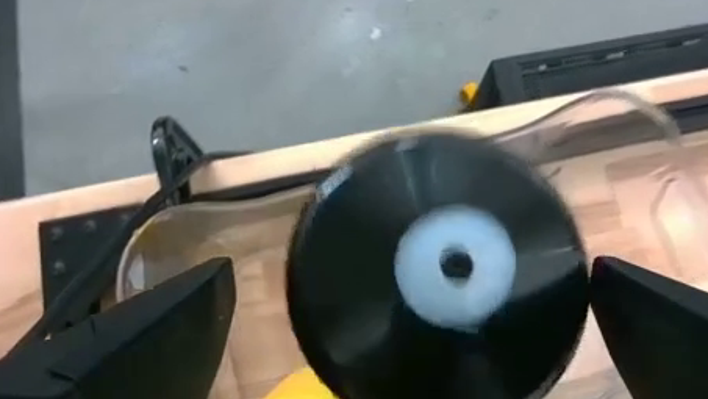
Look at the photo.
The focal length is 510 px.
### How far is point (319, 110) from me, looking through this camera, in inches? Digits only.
48.7

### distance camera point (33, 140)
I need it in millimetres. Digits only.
1235

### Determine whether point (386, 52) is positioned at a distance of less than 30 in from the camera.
no

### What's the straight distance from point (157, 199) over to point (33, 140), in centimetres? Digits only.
115.9

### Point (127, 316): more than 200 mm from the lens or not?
no

